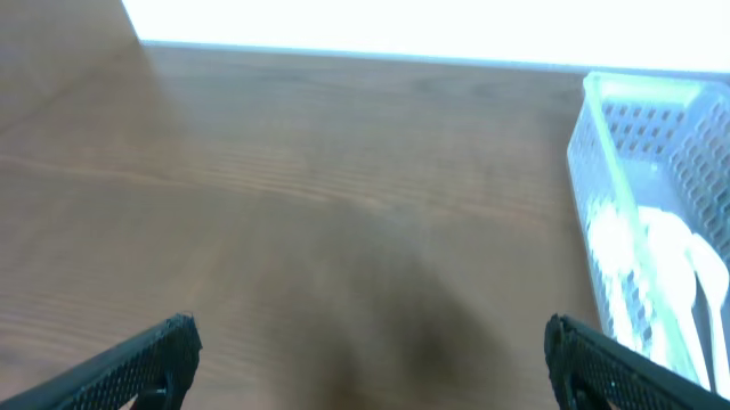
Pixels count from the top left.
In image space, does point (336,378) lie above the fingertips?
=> no
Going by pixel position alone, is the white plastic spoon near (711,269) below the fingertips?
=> no
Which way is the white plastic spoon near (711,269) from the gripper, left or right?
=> right
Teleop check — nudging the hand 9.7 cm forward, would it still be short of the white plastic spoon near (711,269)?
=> yes
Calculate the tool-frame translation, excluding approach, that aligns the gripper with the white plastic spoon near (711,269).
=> 27.5 cm right / 10.3 cm down
